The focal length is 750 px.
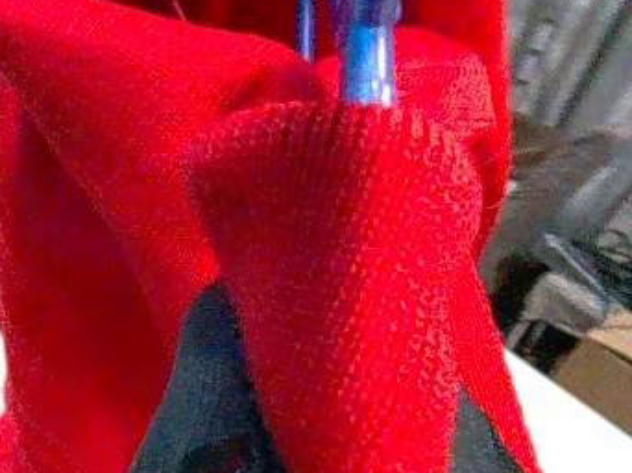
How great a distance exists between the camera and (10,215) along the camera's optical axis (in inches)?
5.09

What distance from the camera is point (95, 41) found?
9.9 centimetres

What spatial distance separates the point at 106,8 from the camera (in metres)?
0.104

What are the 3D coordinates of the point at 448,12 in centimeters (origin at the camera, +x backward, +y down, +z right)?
(-13.6, -4.0, 2.3)

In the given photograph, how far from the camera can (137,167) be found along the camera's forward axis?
9.8cm

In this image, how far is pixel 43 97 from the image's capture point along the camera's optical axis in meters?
0.101

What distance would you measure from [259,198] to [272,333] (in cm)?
1.1

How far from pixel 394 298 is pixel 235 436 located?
17mm

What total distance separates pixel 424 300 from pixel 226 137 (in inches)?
0.79

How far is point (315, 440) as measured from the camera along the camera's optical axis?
5.6 centimetres

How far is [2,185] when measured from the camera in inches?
5.12

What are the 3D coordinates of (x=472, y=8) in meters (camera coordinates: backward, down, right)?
(-0.137, -0.040, 0.027)

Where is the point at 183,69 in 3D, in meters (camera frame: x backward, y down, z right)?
(-0.098, -0.022, -0.017)

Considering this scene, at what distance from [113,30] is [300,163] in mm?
56

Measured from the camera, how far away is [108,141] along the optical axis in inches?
3.88

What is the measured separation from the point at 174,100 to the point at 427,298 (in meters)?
0.052

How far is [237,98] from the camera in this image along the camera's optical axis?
0.097m

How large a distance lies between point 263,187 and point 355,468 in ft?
0.073
